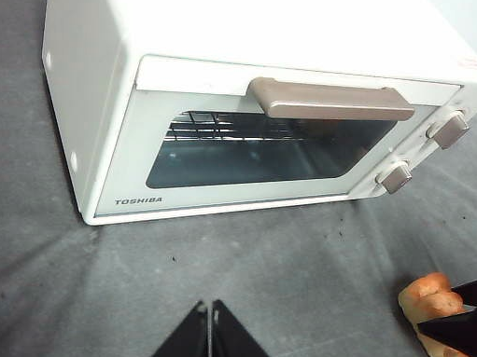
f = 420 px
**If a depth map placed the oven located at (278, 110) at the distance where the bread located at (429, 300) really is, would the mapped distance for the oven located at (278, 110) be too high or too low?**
too high

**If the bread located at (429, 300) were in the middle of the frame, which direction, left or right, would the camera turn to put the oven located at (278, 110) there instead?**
left

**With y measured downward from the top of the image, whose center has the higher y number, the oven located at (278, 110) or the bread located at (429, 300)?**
the bread

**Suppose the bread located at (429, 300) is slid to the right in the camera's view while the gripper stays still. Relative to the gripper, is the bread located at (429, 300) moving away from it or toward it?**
away from it

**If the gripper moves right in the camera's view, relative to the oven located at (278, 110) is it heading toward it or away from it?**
toward it

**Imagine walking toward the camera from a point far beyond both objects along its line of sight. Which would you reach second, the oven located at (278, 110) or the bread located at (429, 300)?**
the oven

